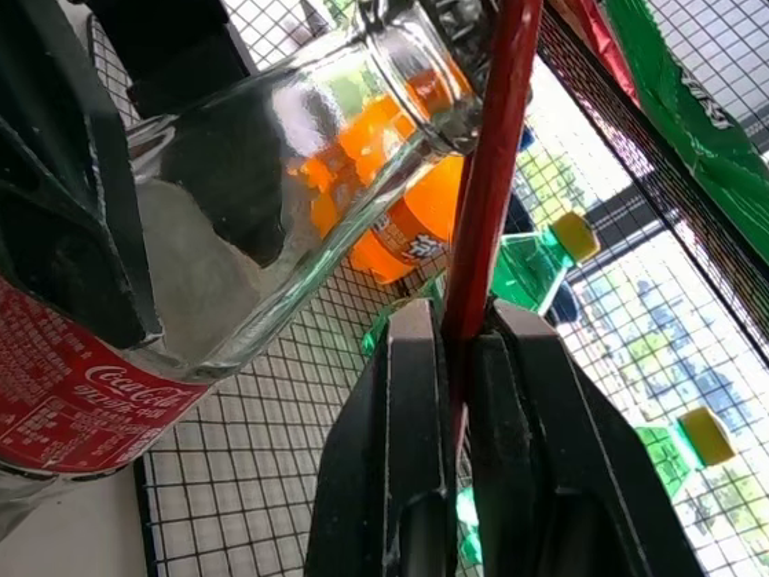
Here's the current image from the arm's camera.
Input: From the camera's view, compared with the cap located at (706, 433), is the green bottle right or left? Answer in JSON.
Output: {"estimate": "left"}
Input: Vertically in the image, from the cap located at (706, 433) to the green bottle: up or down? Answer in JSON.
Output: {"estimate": "up"}
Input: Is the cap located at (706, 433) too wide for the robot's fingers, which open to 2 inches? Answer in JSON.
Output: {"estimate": false}
